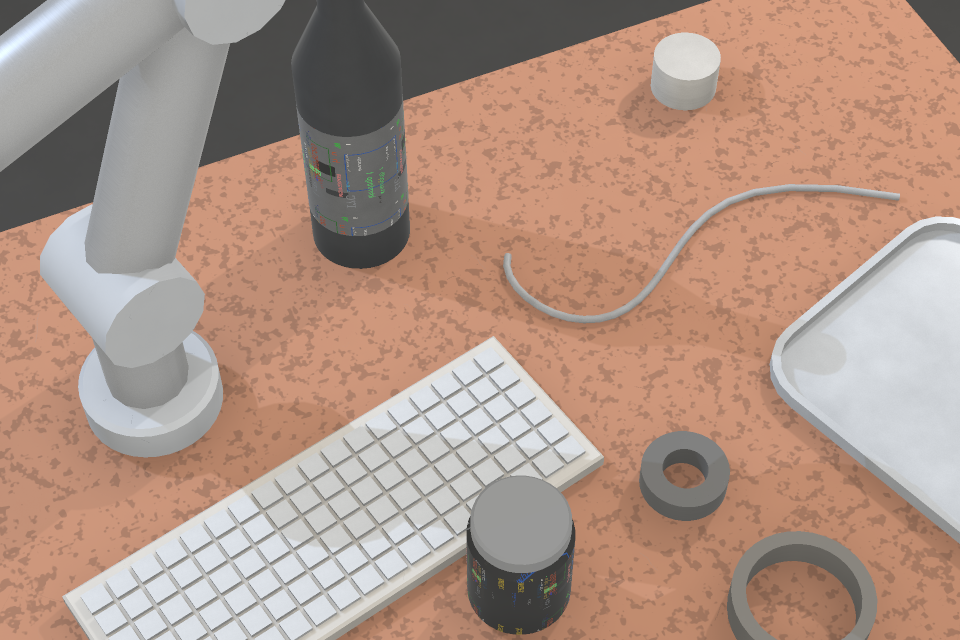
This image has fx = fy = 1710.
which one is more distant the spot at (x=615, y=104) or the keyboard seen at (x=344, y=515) The spot at (x=615, y=104)
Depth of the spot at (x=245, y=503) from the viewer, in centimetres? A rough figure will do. Around 117 cm
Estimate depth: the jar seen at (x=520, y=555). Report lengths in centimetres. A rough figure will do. Around 105 cm
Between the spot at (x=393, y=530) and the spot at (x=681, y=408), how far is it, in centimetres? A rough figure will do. Around 23 cm
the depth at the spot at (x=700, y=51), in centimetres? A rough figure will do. Around 140 cm
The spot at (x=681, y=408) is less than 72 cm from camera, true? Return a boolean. False
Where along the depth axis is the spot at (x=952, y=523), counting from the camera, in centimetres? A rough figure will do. Around 117 cm
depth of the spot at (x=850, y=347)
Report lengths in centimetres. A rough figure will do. Around 127 cm
